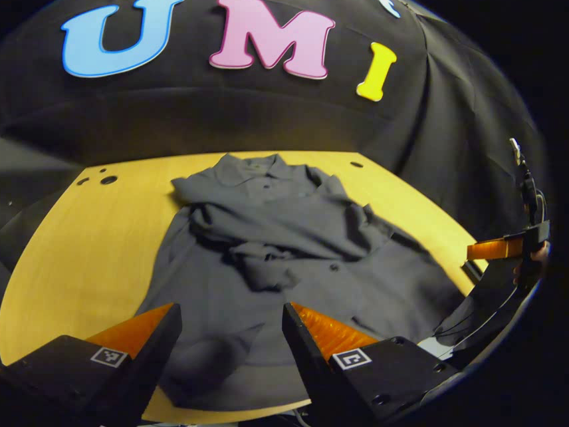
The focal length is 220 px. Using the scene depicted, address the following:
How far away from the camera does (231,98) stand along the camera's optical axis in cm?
50.8

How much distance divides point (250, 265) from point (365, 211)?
235 mm

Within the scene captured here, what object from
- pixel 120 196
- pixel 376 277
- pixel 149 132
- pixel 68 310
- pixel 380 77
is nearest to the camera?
pixel 68 310

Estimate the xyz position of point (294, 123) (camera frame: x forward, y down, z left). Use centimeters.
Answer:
(65.8, -33.9, -4.7)

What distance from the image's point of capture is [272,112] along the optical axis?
0.596 meters

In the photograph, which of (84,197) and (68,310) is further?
(84,197)

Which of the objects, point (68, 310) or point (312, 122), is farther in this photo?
point (312, 122)

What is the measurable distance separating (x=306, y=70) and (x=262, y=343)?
2.383 feet

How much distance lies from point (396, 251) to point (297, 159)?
46.3cm

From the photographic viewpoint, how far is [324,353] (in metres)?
0.077

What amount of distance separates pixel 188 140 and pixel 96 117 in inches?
12.07

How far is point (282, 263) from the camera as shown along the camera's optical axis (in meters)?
0.286

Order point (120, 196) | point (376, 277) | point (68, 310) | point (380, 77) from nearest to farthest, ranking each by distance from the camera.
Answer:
point (68, 310) → point (376, 277) → point (120, 196) → point (380, 77)

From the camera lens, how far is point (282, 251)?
306 millimetres

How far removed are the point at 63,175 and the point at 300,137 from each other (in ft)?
2.802

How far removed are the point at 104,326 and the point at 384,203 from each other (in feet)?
2.173

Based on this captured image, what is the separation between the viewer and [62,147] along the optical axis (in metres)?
0.348

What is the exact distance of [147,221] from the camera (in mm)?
336

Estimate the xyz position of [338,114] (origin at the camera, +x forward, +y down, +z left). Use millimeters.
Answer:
(687, -400, -218)

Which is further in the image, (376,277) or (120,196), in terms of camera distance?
(120,196)

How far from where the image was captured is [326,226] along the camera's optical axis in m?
0.350

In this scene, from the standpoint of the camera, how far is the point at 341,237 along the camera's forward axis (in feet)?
1.119

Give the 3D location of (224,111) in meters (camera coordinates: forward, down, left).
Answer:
(0.535, -0.339, 0.158)
